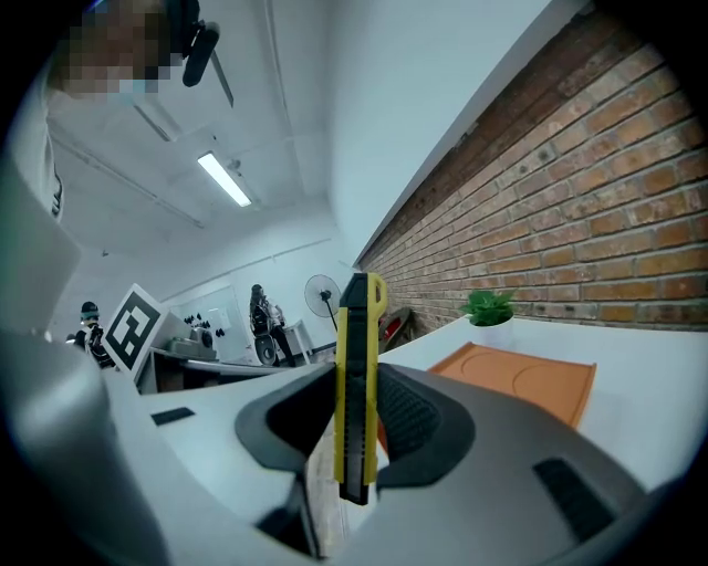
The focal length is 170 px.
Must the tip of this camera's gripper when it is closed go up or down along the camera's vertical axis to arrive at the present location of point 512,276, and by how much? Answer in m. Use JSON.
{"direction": "up", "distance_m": 0.074}

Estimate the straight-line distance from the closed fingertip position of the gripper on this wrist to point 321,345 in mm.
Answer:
3385

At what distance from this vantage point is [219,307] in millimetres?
3057

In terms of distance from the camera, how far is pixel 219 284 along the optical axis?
2968 millimetres

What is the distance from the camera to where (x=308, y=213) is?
330.6 cm

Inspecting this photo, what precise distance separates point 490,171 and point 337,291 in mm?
2949

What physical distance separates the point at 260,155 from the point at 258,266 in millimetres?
2052

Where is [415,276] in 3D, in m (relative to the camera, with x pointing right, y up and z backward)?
(0.469, 0.044, -1.294)

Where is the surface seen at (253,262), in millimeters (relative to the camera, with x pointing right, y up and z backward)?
(-2095, 406, -3088)

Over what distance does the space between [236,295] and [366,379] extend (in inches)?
150.63

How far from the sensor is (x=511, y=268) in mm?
506

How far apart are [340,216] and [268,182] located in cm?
142.9

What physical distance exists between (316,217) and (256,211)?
1.359 m

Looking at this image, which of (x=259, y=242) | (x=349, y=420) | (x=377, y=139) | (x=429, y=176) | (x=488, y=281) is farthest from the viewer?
(x=259, y=242)

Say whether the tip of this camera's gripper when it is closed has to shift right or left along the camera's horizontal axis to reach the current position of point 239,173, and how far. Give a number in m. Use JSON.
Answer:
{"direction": "left", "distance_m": 1.755}

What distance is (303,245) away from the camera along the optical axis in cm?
326.0

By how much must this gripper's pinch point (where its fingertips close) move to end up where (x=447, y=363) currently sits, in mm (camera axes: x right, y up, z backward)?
(180, -101, -172)

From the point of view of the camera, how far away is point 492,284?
61.7 centimetres

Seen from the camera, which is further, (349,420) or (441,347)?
(441,347)

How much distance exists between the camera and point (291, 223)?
3.244m

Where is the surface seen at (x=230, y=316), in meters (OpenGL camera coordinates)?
(-2.727, -0.744, -3.085)

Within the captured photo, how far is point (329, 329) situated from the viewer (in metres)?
3.233

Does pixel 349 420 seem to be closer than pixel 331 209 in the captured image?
Yes

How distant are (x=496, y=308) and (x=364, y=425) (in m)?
0.357

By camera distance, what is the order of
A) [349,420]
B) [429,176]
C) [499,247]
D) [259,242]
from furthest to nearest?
[259,242] → [429,176] → [499,247] → [349,420]

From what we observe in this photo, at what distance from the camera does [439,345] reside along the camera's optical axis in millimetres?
499

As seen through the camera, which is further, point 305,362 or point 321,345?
point 321,345
